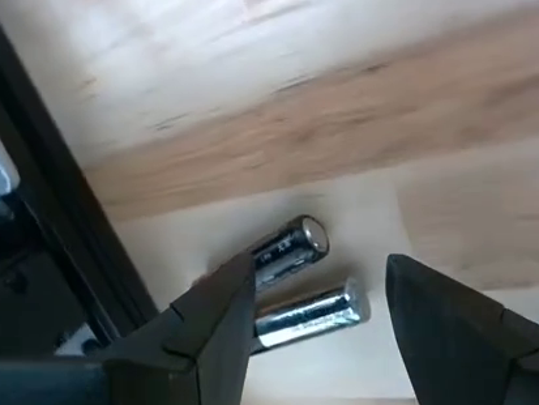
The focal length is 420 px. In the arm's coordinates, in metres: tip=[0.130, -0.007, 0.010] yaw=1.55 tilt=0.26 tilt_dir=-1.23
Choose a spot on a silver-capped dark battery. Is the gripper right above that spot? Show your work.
Silver-capped dark battery: pixel (296, 246)
Going straight down, the gripper lands at: (322, 251)
Error right in the image ≈ -0.007 m
Error up in the image ≈ 0.002 m
Image right, in the arm's axes = (cos(yaw), sin(yaw)) = (cos(1.55), sin(1.55)) = (0.021, 1.000)
Image up, in the arm's axes = (-sin(yaw), cos(yaw)) = (-1.000, 0.021)
Move = error right × image right + error up × image up = -0.007 × (0.021, 1.000) + 0.002 × (-1.000, 0.021) = (-0.002, -0.007) m
Goal = tip + move = (0.130, -0.007) + (-0.002, -0.007) = (0.128, -0.014) m
Length of the move = √((-0.002)² + (-0.007)²) = 0.007 m
Lined up (within 0.02 m)? 0.007 < 0.02, so yes
